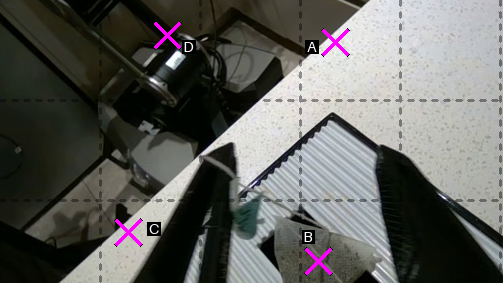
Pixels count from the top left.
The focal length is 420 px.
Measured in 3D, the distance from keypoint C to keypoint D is 88 centimetres.
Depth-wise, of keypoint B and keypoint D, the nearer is keypoint B.
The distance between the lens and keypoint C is 44 centimetres.
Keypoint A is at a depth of 48 centimetres.
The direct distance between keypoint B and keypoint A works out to 34 centimetres.
